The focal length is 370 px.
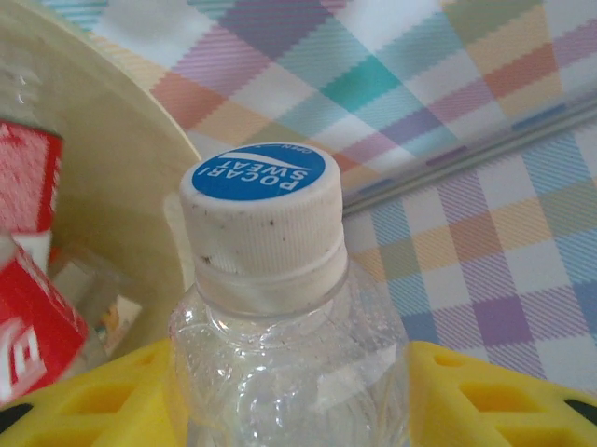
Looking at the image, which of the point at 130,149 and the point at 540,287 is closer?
the point at 130,149

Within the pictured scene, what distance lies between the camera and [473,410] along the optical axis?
0.199 ft

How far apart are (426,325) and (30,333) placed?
807 millimetres

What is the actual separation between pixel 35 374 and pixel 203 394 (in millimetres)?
88

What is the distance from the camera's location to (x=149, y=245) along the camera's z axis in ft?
0.869

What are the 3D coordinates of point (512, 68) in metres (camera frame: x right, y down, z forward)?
(0.321, -0.229, 0.530)

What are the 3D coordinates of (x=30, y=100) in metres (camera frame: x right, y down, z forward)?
(-0.146, -0.070, 0.202)

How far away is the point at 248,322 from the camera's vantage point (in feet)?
0.275

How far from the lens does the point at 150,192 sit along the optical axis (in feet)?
0.818

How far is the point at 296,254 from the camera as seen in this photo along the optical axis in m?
0.078

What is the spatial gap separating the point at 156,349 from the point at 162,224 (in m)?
0.184

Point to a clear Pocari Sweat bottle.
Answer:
[266,233]

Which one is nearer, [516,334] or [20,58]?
[20,58]

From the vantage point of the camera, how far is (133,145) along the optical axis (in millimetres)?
233

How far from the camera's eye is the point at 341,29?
1.349 ft

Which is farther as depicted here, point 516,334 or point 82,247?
point 516,334

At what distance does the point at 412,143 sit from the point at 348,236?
0.335m

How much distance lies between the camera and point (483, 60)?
1.642ft
